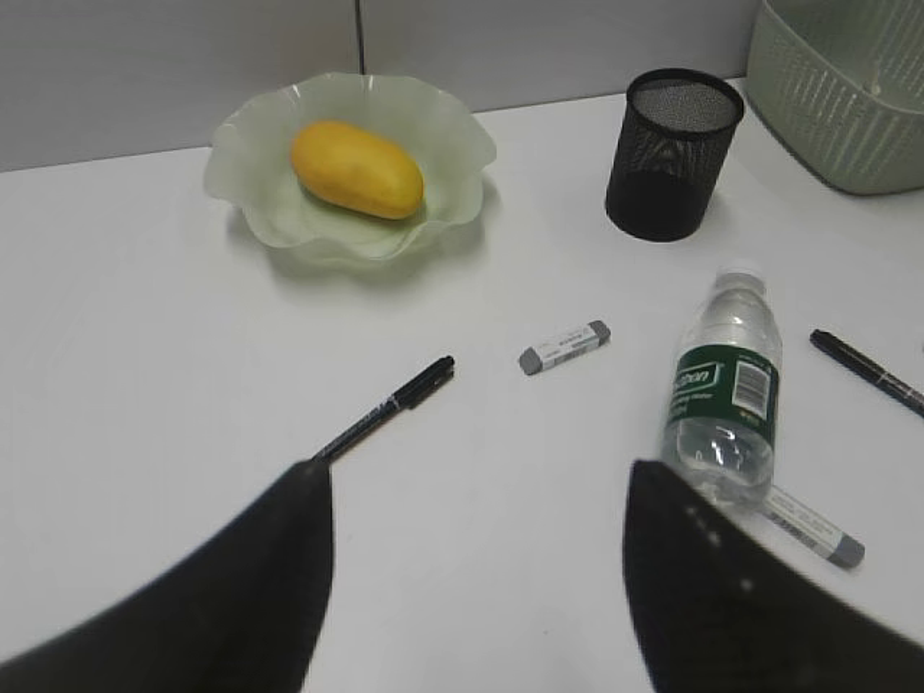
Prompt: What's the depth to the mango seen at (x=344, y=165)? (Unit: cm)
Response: about 54 cm

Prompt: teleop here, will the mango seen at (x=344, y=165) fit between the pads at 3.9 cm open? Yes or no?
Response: no

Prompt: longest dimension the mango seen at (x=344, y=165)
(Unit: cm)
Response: about 12 cm

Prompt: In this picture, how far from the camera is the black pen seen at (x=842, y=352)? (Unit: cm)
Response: about 48 cm

